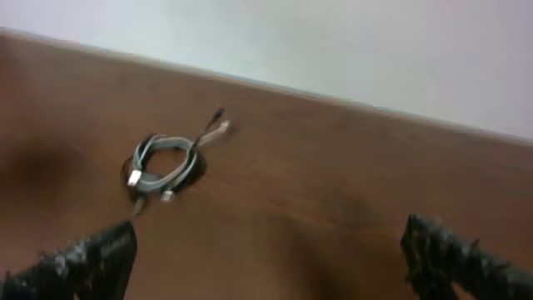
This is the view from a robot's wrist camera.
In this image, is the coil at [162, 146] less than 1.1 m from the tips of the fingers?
yep

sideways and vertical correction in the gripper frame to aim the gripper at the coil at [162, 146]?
left 0.189 m, down 0.131 m

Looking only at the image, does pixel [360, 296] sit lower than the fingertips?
yep

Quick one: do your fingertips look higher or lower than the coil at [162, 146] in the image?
lower

